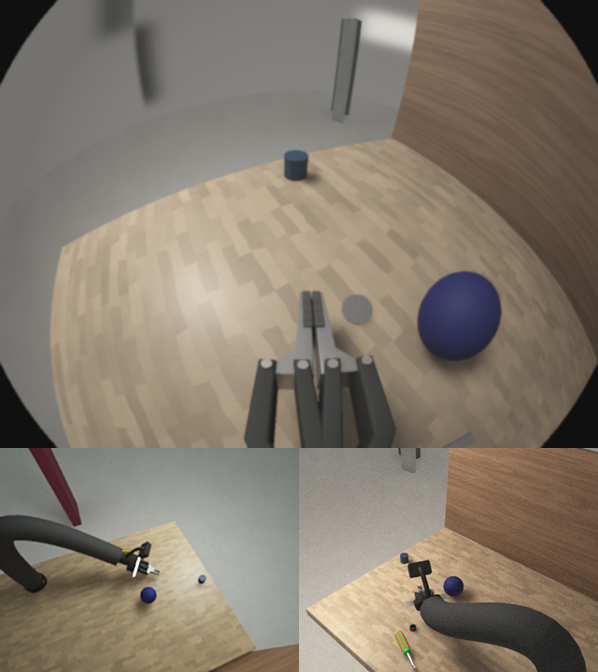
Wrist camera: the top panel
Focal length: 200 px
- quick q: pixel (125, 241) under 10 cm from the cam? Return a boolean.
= False
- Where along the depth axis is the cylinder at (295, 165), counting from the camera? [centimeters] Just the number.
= 24.0
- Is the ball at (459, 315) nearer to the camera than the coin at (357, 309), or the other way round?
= ball
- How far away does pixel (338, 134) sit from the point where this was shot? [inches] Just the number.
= 85.5
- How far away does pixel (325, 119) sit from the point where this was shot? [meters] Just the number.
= 2.565
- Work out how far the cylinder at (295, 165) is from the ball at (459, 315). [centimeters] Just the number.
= 22.1
